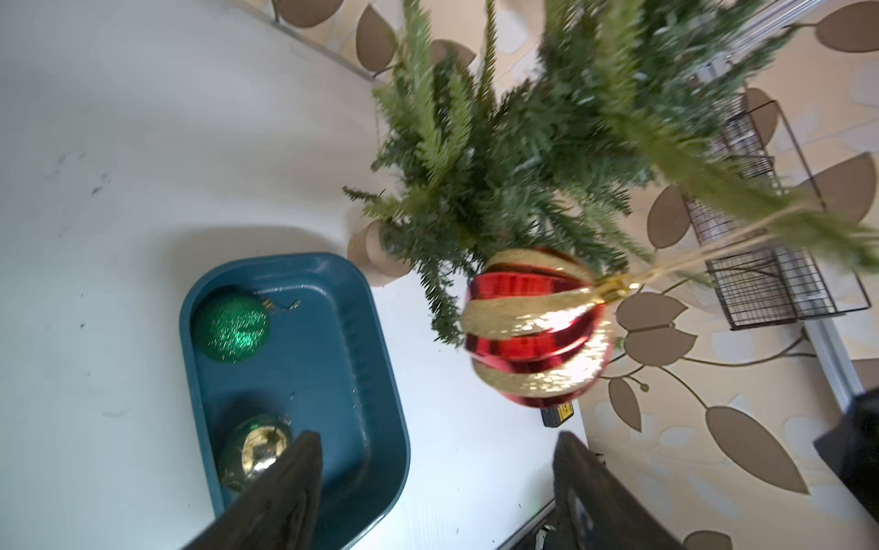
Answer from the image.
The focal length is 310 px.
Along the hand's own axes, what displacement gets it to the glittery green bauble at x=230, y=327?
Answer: Left 17cm, down 6cm and forward 15cm.
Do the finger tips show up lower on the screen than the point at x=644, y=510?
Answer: No.
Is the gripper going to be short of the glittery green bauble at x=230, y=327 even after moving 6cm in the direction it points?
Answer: Yes.
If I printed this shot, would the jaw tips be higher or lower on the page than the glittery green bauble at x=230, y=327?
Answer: Lower.
